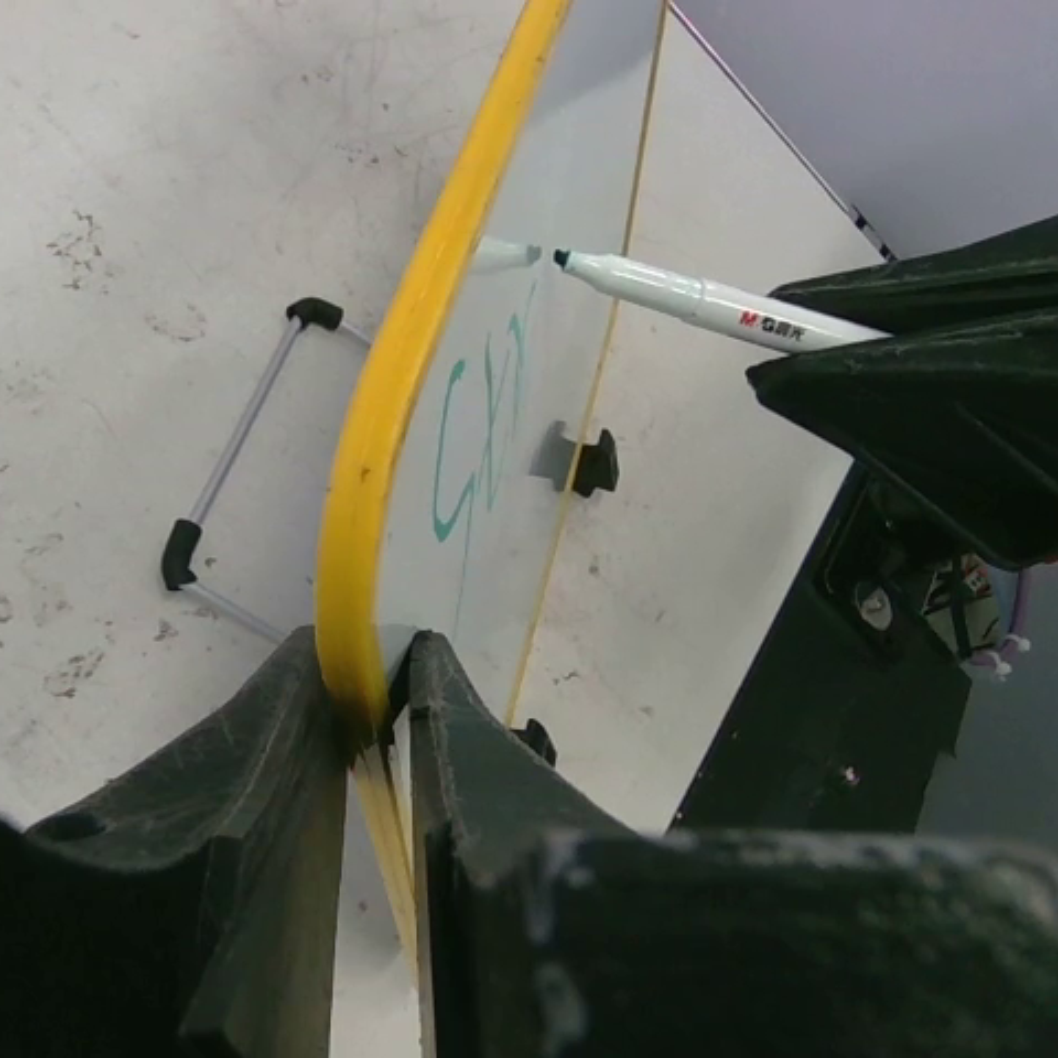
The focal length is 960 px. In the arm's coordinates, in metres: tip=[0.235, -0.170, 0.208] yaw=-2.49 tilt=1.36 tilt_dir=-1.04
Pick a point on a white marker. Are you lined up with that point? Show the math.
White marker: pixel (704, 303)
Where the gripper would land if it went straight down: (371, 649)
Gap right in the image ≈ 0.070 m
Gap up in the image ≈ 0.085 m
Image right, in the arm's axes = (cos(yaw), sin(yaw)) = (cos(-2.49), sin(-2.49)) = (-0.795, -0.606)
Image up, in the arm's axes = (-sin(yaw), cos(yaw)) = (0.606, -0.795)
Move = gap right · image right + gap up · image up = 0.070 · (-0.795, -0.606) + 0.085 · (0.606, -0.795) = (-0.004, -0.110) m
Target = tip + move = (0.235, -0.170) + (-0.004, -0.110) = (0.231, -0.280) m
Distance to move = √((-0.004)² + (-0.110)²) = 0.110 m
Lined up (within 0.02 m)? 0.110 ≥ 0.02, so no
